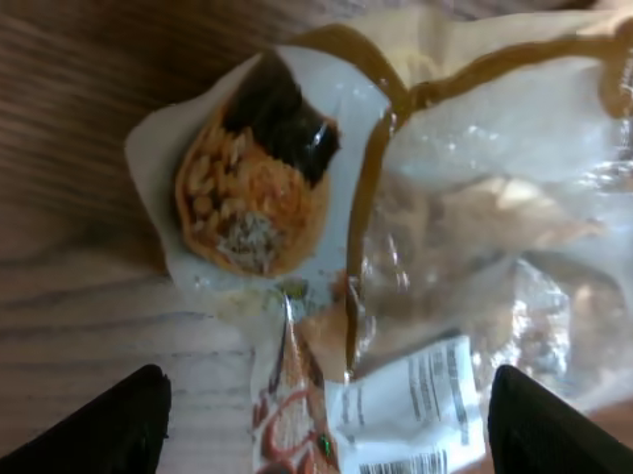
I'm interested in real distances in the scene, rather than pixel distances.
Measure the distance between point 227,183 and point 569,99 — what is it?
77mm

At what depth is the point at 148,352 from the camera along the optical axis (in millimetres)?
126

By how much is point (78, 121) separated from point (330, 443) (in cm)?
10.1

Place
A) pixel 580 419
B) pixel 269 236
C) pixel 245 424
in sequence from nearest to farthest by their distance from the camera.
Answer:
pixel 580 419
pixel 269 236
pixel 245 424

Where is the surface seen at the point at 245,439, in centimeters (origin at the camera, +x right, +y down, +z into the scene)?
(-2.4, 6.8, 14.3)

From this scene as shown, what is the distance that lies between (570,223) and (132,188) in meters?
0.111

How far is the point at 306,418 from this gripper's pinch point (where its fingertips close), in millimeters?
20

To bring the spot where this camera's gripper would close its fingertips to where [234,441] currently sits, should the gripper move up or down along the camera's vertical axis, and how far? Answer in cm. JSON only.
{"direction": "down", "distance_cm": 3.5}

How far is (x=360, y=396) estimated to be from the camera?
4.18 inches

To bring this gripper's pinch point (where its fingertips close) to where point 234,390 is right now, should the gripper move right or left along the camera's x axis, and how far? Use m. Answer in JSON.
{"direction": "left", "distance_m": 0.027}

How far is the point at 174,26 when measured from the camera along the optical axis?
0.312ft

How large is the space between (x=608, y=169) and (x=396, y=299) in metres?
0.062

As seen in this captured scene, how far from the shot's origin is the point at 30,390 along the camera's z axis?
126 millimetres

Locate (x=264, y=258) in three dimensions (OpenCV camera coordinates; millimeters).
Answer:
(-11, 4, 88)

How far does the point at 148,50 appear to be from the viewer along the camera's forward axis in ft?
0.316

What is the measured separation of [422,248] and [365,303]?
18 mm

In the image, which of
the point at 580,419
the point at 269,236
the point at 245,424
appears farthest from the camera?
the point at 245,424

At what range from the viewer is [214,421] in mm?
139

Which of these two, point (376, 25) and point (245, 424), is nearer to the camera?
point (376, 25)

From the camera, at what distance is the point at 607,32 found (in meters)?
0.091

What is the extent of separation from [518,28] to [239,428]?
0.137 metres

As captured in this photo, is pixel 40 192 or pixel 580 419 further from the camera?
pixel 40 192

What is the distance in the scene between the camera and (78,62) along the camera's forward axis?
3.76 inches

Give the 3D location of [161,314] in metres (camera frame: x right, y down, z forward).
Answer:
(-0.044, 0.022, 0.122)

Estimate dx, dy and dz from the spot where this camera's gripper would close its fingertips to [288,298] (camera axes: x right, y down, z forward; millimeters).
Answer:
(-7, -20, 0)

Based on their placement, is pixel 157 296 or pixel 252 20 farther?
pixel 157 296

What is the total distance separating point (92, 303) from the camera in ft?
0.386
